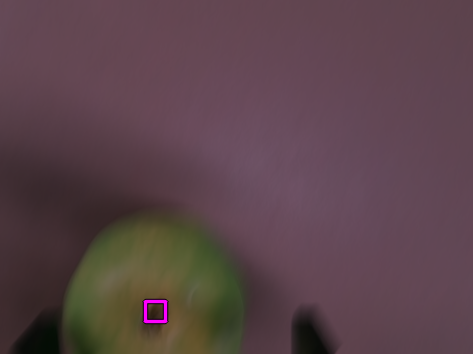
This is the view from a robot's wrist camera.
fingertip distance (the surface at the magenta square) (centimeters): 2.4
